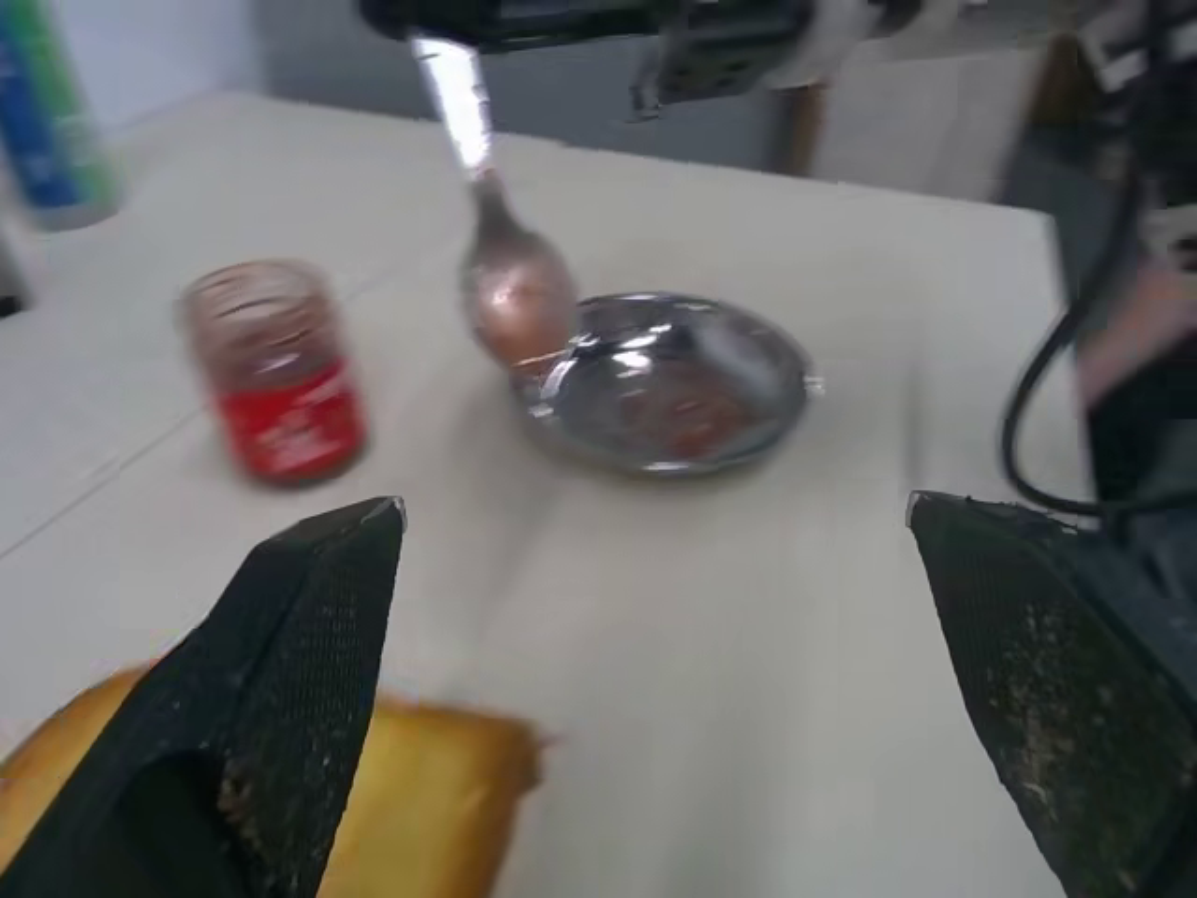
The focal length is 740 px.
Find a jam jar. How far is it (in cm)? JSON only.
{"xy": [259, 318], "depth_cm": 26.8}
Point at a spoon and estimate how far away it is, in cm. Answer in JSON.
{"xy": [517, 285], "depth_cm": 19.2}
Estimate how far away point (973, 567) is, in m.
0.085
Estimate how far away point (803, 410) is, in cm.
31.3
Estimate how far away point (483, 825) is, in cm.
18.5
